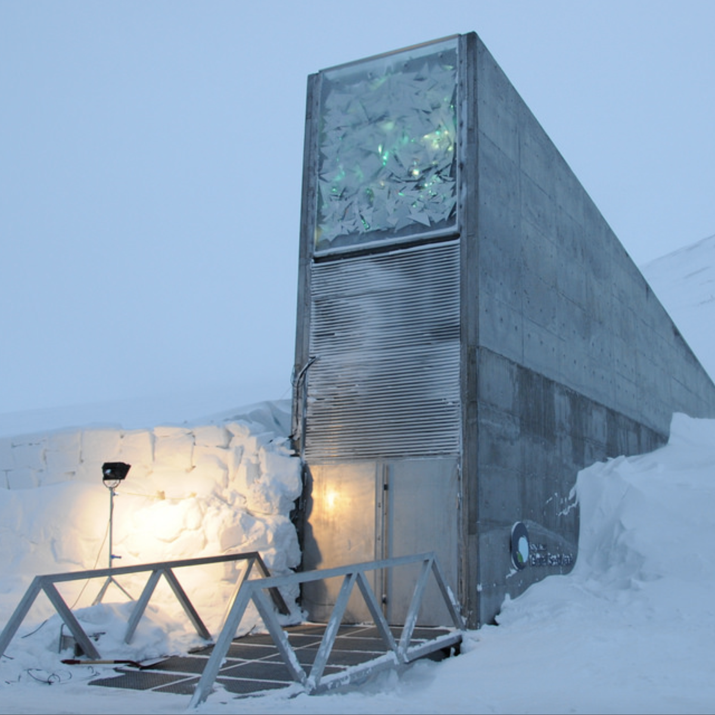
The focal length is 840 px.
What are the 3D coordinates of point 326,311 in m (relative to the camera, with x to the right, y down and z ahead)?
(-0.33, -0.49, 8.98)

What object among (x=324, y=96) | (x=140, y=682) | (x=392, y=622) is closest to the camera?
(x=140, y=682)

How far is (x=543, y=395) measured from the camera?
9555mm

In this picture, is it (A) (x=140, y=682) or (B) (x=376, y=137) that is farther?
(B) (x=376, y=137)

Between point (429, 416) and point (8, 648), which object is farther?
point (429, 416)

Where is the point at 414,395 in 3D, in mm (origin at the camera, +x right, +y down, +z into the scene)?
(569, 380, 8344)

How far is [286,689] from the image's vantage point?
511 cm

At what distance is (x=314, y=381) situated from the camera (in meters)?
8.87

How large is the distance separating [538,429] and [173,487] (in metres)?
3.97

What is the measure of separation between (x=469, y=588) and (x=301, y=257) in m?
3.94

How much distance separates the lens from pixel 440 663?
22.1ft

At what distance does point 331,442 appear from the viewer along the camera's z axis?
8.67 m

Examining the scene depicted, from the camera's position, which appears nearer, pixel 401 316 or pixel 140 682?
pixel 140 682

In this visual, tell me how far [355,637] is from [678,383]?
11.5m

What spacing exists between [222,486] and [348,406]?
1512 millimetres

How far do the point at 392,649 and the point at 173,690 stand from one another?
5.03 ft

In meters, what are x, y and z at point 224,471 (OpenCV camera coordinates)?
(-1.35, 1.16, 8.60)

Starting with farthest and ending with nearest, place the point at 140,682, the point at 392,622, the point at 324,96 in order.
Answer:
the point at 324,96, the point at 392,622, the point at 140,682

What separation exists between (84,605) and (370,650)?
2.85m

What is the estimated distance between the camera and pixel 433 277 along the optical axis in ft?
27.9

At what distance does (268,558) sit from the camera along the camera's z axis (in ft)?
26.1

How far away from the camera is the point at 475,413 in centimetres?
800

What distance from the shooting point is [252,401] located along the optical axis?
19.2 metres
